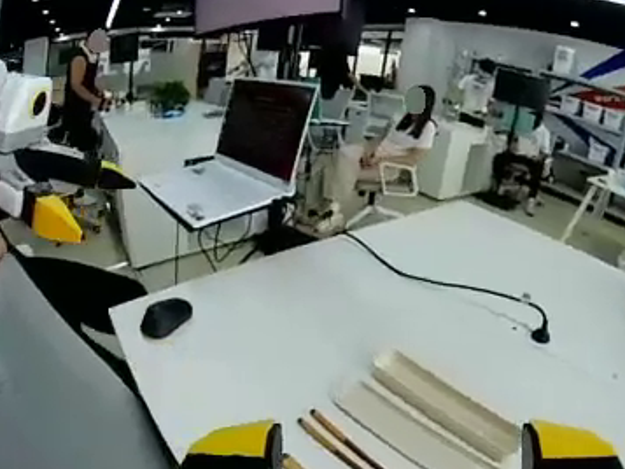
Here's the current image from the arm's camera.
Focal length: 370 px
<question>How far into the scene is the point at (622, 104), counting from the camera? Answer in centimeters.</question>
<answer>Roughly 396.1 centimeters.</answer>
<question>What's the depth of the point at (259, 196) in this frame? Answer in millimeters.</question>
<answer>Depth: 814 millimeters.</answer>
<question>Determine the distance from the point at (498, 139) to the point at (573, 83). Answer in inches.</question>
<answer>88.8 inches or so.</answer>
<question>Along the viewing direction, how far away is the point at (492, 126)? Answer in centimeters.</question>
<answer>About 427.5 centimeters.</answer>
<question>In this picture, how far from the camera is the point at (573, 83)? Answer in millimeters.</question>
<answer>The point at (573, 83) sits about 4673 millimeters away.</answer>
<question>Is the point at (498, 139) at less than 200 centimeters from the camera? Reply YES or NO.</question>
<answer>NO</answer>
